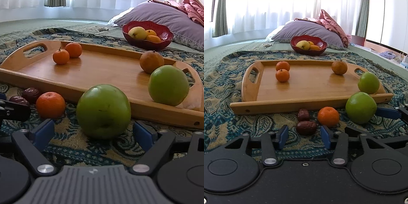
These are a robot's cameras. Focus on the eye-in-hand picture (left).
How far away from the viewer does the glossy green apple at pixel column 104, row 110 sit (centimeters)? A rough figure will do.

15 centimeters, roughly.

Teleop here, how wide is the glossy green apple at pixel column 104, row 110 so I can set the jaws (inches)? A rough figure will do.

Looks like 2 inches.

